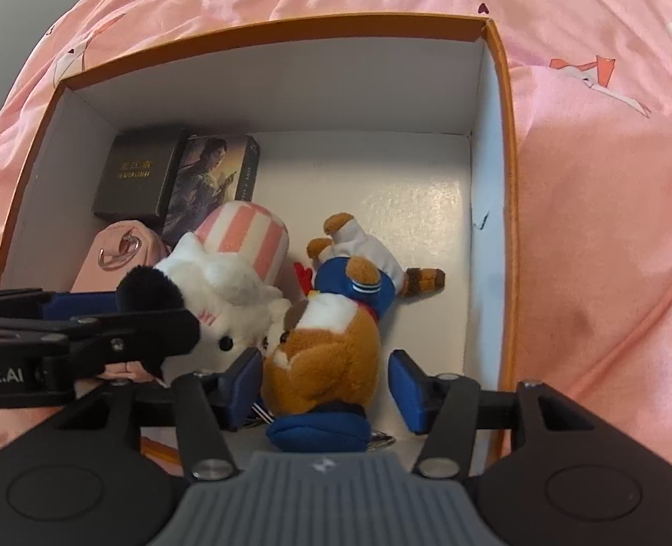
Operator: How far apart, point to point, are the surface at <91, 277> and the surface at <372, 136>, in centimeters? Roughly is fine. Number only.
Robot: 23
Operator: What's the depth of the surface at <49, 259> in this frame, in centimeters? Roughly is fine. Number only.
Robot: 23
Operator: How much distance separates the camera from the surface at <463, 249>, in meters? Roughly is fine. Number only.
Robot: 0.23
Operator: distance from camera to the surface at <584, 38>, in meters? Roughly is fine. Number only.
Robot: 0.24
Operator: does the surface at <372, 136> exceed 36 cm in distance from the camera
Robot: no
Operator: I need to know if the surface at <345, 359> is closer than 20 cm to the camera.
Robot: yes
